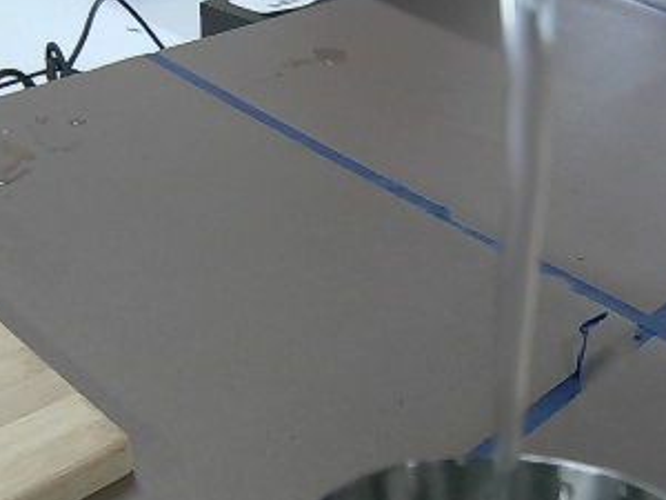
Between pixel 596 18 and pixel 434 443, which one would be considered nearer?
pixel 434 443

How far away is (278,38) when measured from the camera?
0.757m

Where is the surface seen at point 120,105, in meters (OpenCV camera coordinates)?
(-0.129, -0.087, 0.654)

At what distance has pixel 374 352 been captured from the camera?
460mm

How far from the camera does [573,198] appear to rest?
0.587m

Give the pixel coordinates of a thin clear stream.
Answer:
(520, 205)

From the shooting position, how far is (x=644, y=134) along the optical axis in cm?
66.5

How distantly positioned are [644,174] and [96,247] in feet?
1.058

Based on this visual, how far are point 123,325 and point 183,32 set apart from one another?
0.609 meters

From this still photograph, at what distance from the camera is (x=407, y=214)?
22.16 inches

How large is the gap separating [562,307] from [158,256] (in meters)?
0.200

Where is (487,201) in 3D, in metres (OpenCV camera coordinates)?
(0.087, -0.027, 0.579)

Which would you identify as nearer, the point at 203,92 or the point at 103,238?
the point at 103,238

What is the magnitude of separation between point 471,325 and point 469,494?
1.146 feet

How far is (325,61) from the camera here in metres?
0.729

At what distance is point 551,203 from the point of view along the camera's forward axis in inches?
22.96

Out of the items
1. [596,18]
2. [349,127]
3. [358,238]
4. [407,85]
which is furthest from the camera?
[596,18]

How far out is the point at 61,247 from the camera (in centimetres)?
51.9
